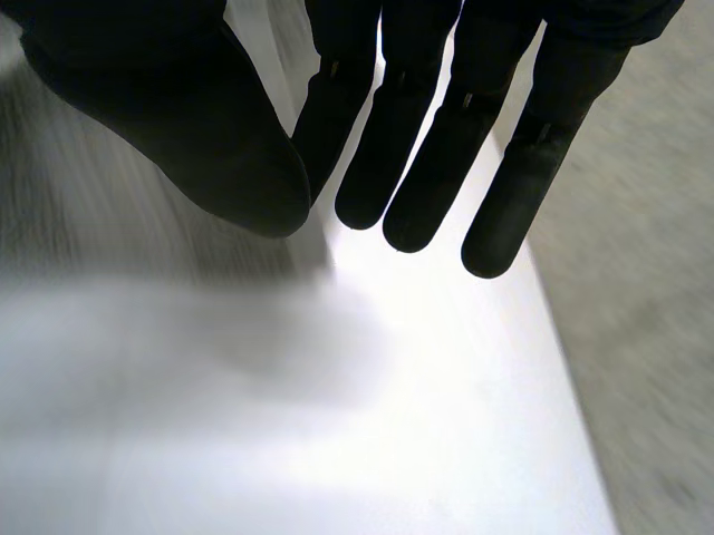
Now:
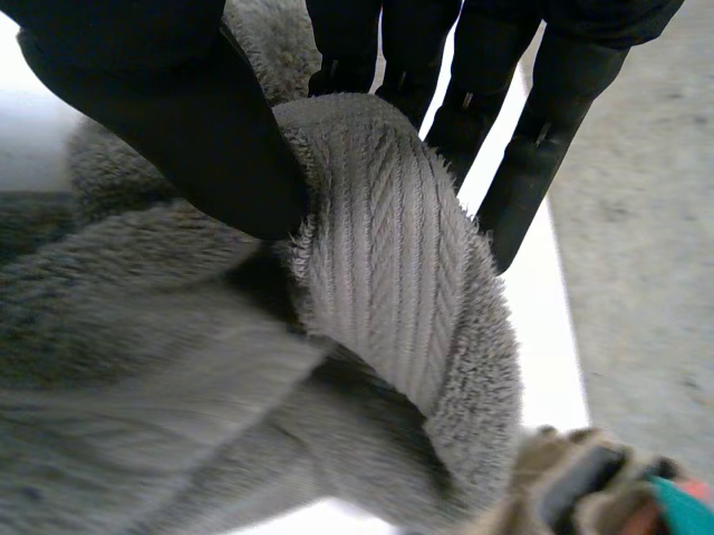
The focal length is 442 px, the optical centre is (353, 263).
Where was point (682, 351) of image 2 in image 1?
out of view
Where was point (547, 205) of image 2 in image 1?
[596, 470]
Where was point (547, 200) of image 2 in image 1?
[595, 462]
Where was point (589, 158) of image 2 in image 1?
[637, 422]
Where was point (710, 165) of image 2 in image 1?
out of view
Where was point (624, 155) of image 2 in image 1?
[676, 424]
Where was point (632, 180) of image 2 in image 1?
[692, 455]
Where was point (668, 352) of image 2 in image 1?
out of view
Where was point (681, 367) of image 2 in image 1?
out of view
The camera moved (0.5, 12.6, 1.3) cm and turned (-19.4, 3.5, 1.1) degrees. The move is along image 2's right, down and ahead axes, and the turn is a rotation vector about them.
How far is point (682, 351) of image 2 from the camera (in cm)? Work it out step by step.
In image 1: out of view, so can't triangulate
Depth ≈ 47.1 cm
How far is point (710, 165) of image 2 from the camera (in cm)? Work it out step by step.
In image 1: out of view, so can't triangulate
Depth ≈ 46.1 cm
